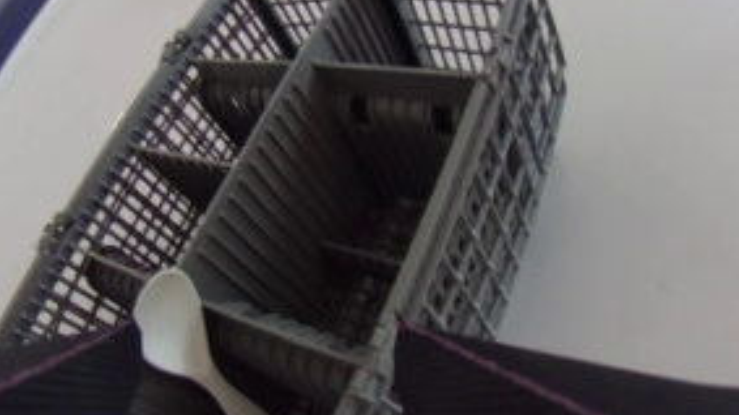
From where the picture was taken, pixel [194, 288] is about 187 mm away.
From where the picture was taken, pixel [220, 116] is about 268 mm away.
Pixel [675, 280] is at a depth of 240 mm.
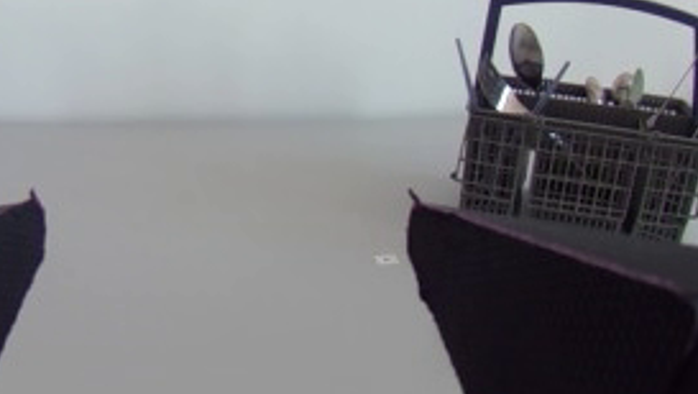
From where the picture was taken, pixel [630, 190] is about 456 mm away.
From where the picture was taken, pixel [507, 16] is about 835 mm away.
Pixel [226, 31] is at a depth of 745 mm.
